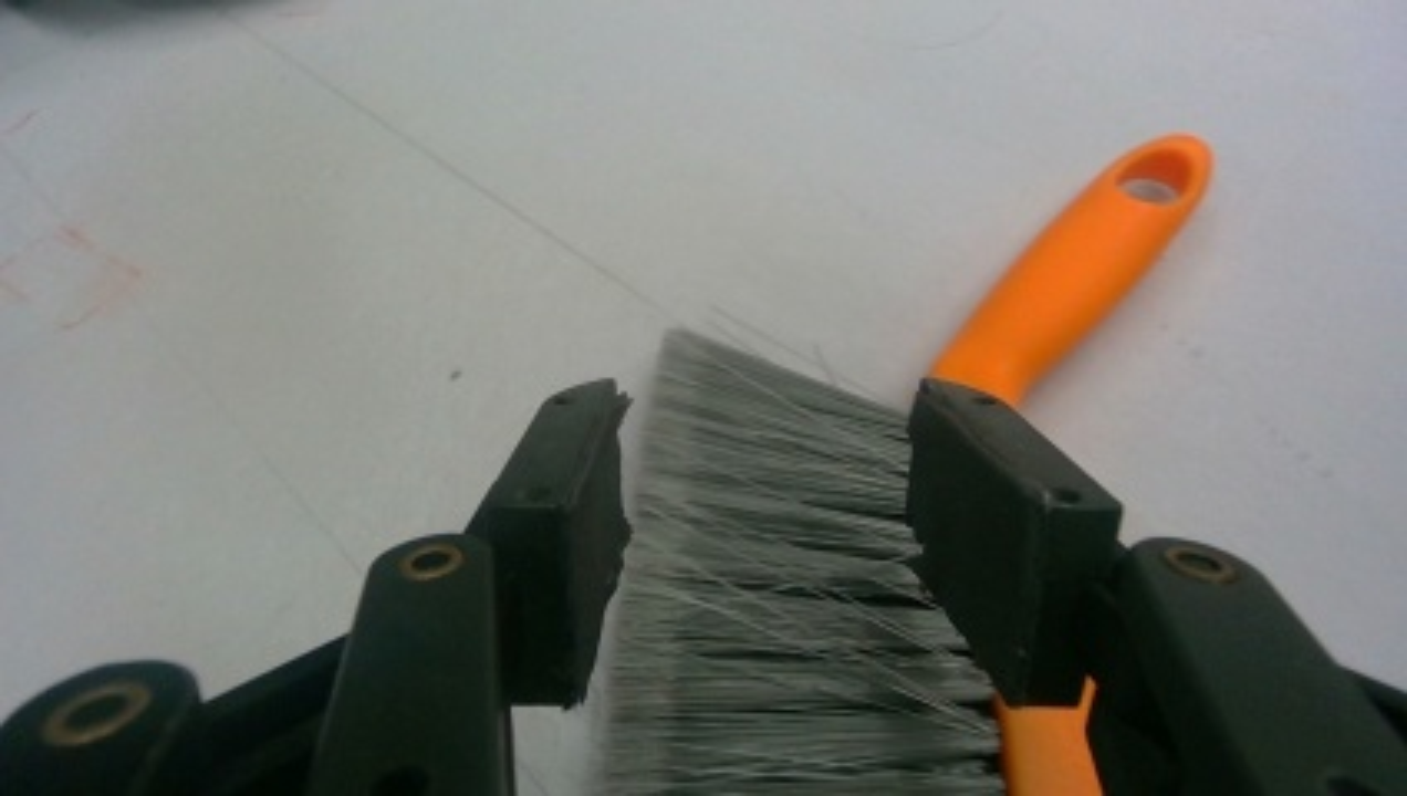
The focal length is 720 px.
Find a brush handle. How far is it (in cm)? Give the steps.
Pixel: (1066, 280)
Edges: (1042, 236), (1116, 303)
Apparent span = sqrt((1116 - 1042)^2 + (303 - 236)^2) = 100 px
True span: about 2.3 cm
Distance from the camera = focal length * true span / apparent span = 720 * 2.3 / 100 = 16.6 cm
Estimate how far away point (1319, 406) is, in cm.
15.9
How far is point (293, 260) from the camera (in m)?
0.20
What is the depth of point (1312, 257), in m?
0.18
